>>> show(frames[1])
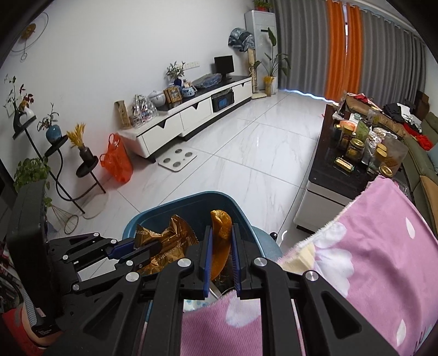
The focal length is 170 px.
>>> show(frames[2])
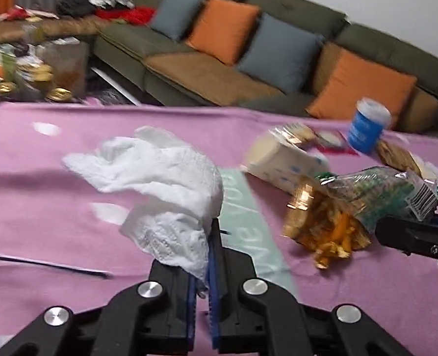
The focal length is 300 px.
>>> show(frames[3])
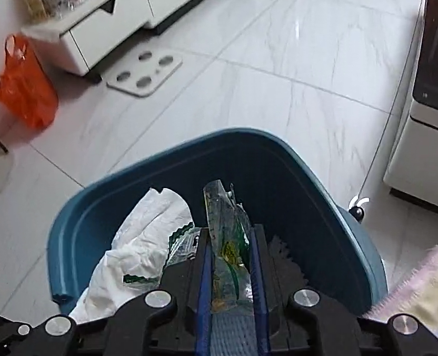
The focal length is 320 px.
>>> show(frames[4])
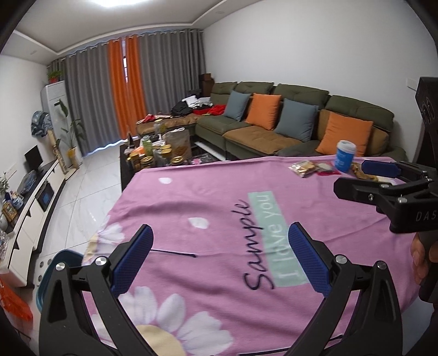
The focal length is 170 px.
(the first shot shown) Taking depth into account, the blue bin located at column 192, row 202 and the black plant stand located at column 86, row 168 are 4ft apart.
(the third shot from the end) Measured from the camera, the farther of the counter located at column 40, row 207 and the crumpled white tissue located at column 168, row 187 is the counter.
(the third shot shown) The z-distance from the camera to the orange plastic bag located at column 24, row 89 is 4ft.
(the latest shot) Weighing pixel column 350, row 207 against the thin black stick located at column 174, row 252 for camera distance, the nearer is the thin black stick located at column 174, row 252.
